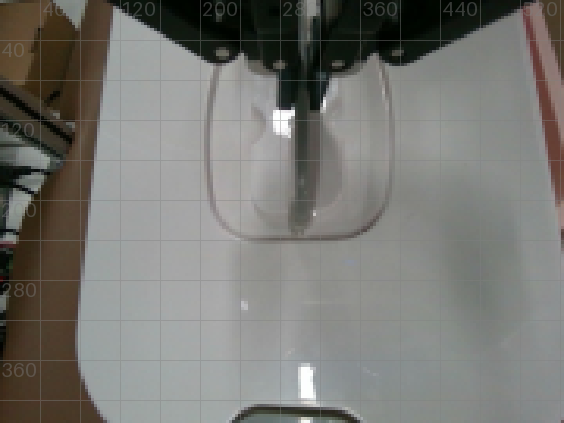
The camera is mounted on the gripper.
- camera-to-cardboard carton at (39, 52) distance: 0.516 metres.
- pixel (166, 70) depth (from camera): 0.189 metres.
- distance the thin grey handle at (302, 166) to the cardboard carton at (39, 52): 0.569 metres.
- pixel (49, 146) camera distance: 0.466 metres.
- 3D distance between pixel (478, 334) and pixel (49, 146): 0.533 metres.
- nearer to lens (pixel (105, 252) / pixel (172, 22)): Pixel (172, 22).
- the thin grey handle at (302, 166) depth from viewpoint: 0.150 metres.
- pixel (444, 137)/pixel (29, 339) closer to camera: Pixel (444, 137).
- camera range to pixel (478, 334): 0.136 metres.
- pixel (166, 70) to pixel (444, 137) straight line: 0.149 metres.
